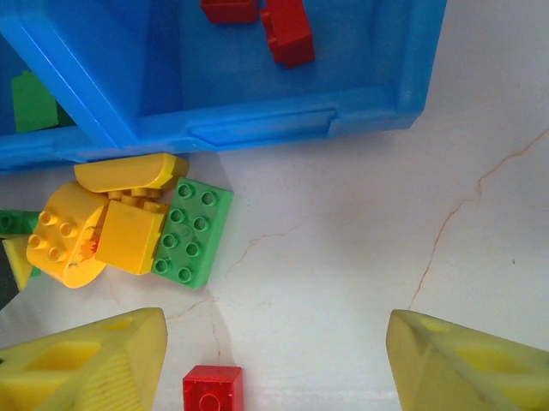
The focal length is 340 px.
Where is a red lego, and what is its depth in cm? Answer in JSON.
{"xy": [213, 390], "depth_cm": 19.8}
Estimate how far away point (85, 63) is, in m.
0.140
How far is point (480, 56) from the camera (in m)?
0.198
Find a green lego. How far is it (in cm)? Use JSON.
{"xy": [193, 234], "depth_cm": 20.6}
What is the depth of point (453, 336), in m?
0.075
